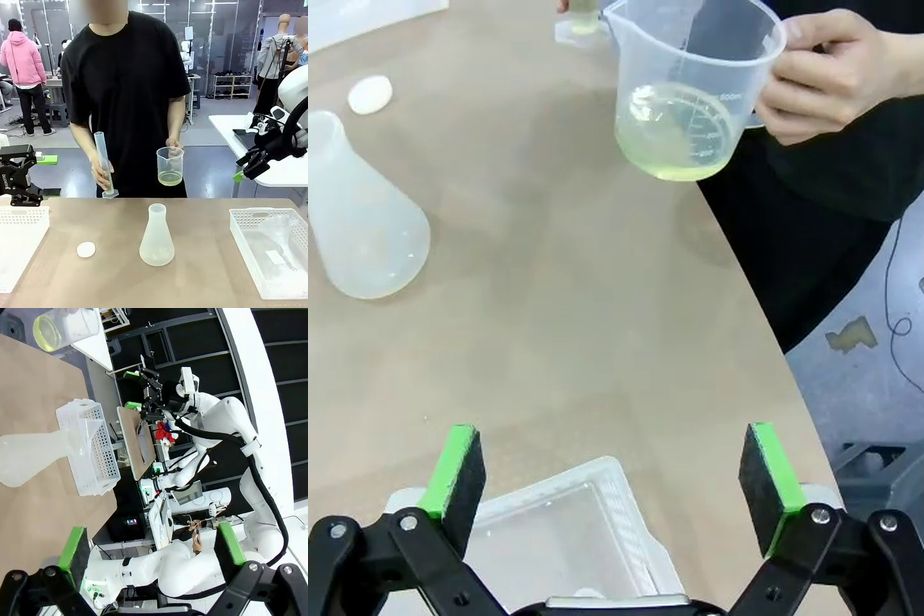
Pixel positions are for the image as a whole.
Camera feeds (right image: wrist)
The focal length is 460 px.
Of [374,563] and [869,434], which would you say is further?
[869,434]

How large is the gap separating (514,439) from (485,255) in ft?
0.537

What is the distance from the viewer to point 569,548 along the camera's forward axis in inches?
12.87

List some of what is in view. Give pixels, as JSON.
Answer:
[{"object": "beaker", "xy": [697, 53]}, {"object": "liquid", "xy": [678, 142]}]

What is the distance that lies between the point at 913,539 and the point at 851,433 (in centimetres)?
146.0

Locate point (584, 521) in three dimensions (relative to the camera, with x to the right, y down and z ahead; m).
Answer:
(-0.023, 0.166, 0.336)

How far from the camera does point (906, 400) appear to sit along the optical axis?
1.393 m

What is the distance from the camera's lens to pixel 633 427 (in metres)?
0.369

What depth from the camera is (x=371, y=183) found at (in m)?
0.296

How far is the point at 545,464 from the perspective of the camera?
1.142 ft

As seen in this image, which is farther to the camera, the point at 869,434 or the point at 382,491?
the point at 869,434

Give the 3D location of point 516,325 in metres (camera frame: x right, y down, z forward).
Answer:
(-0.084, 0.014, 0.386)

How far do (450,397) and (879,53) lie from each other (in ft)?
1.335

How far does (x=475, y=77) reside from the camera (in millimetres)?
482

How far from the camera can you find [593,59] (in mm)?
514

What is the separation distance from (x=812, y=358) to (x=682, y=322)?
113.9 cm

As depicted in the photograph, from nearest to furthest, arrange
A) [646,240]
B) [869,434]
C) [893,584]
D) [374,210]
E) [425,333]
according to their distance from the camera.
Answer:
[893,584] → [374,210] → [425,333] → [646,240] → [869,434]

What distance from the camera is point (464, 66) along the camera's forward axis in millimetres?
487
